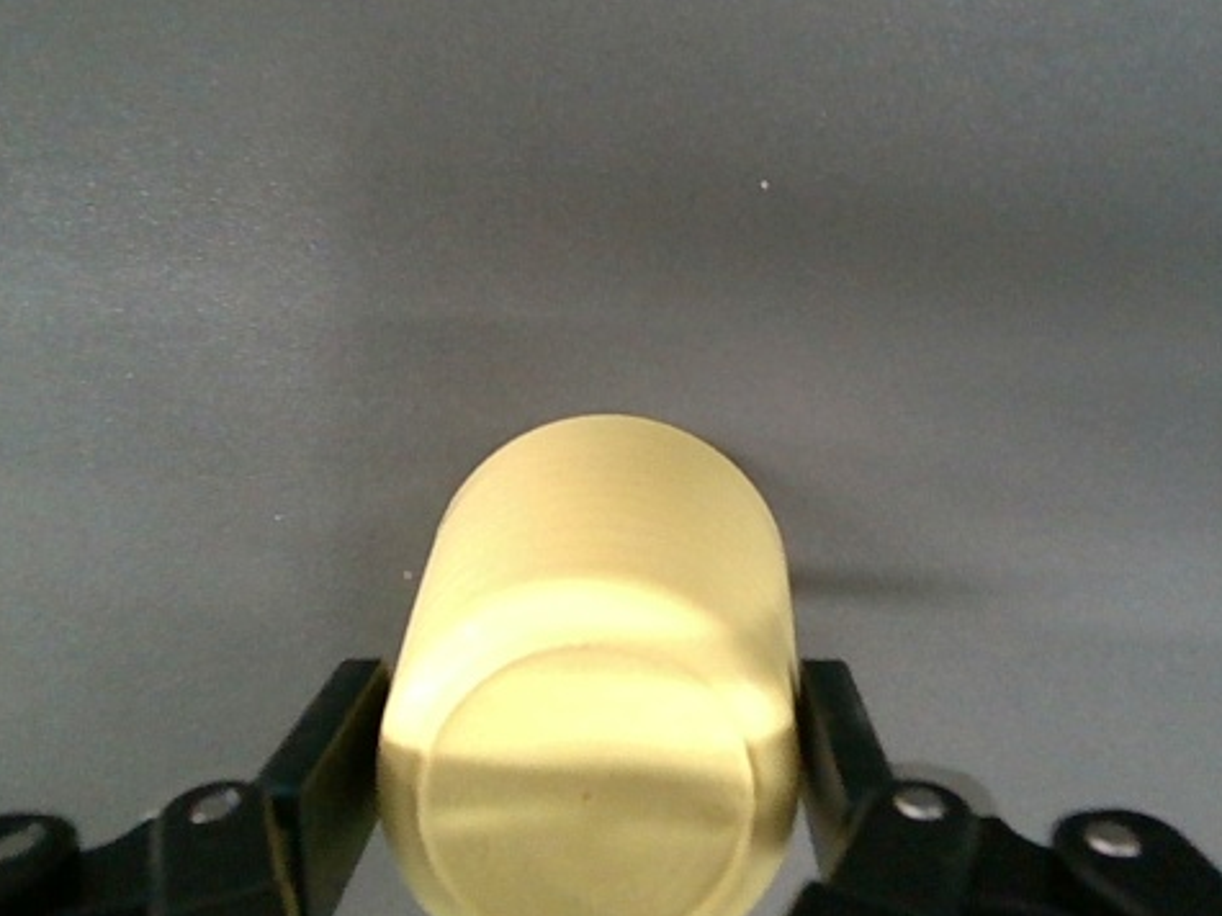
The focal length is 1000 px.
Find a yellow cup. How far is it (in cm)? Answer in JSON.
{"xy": [587, 747], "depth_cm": 12.9}
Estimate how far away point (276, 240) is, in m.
0.204
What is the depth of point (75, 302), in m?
0.205
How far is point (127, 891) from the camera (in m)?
0.105
